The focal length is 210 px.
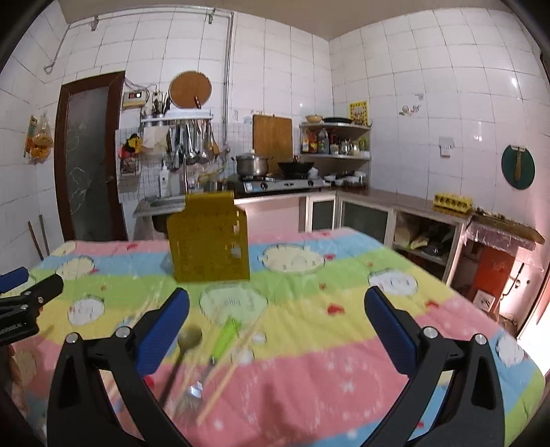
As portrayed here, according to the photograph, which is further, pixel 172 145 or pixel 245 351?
pixel 172 145

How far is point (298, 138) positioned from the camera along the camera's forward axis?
2.089 m

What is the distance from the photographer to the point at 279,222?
1.582 m

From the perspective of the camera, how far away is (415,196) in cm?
162.8

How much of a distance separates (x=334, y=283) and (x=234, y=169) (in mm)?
1602

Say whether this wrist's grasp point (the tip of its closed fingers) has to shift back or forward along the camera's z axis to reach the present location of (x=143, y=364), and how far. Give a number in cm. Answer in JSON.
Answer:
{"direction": "back", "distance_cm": 7.4}

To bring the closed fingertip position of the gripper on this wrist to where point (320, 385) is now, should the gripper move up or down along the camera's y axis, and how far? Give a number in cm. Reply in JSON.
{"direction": "down", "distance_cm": 13.6}

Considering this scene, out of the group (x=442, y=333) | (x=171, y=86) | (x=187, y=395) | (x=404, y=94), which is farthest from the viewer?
(x=404, y=94)

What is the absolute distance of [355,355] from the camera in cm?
21.2

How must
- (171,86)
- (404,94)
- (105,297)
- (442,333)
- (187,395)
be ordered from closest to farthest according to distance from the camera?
(187,395)
(442,333)
(105,297)
(171,86)
(404,94)

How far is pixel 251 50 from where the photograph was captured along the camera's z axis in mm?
1550

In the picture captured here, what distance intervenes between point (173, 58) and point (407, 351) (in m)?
2.109

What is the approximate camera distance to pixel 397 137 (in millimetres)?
1652

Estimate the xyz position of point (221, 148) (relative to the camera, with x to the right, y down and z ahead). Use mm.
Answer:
(-462, -658, 1668)

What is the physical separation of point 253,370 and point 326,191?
1.639 metres

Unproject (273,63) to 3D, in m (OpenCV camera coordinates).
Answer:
(-0.022, -1.680, 1.716)

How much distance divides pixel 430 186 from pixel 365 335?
1.813 metres

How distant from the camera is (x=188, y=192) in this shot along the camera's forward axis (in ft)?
5.115

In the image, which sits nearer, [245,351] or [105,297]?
[245,351]

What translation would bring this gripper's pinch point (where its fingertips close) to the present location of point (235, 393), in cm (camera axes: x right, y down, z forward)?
(-4.3, 14.1, 4.0)

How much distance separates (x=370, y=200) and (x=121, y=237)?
201.4cm

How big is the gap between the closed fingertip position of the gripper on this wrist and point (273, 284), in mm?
267

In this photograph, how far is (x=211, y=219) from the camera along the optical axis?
36.7cm

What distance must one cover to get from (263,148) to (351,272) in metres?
1.721

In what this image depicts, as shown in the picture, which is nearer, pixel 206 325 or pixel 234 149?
pixel 206 325

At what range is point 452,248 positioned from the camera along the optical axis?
0.933 meters

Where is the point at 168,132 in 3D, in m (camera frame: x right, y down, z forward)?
(-0.830, -0.724, 1.374)
